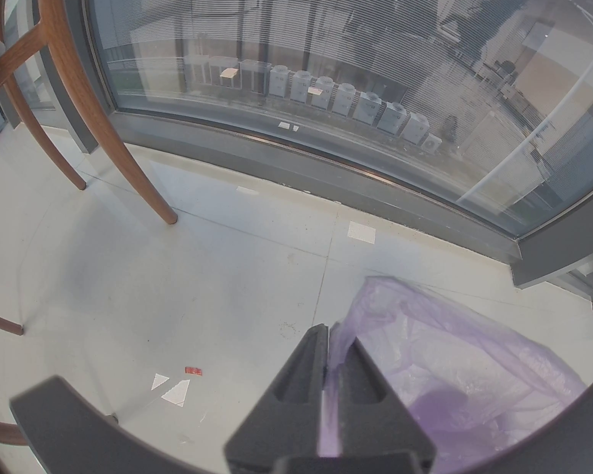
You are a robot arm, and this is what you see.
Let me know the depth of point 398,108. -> About 34.6 cm
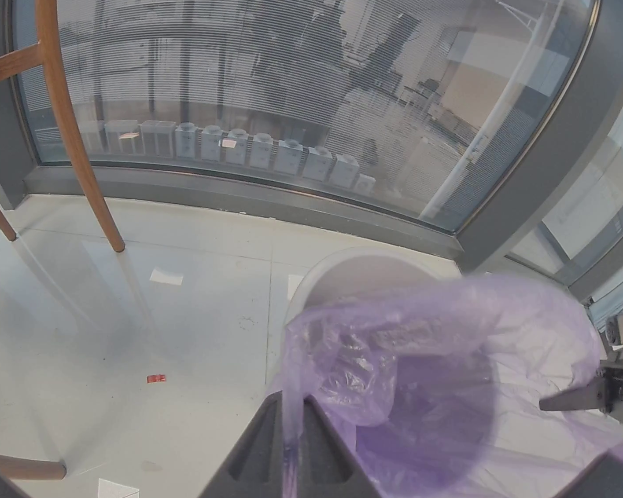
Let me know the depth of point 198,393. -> About 27.1 cm
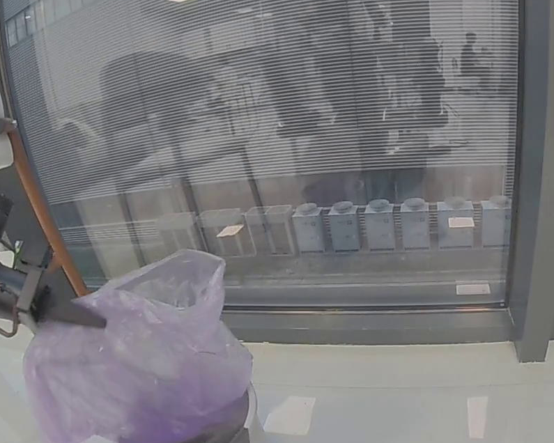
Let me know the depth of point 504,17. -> About 52.9 cm
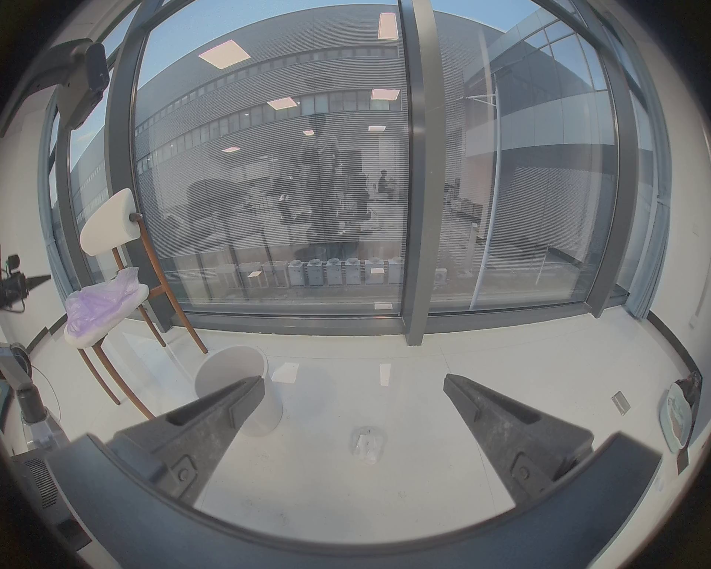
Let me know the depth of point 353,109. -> About 52.5 cm
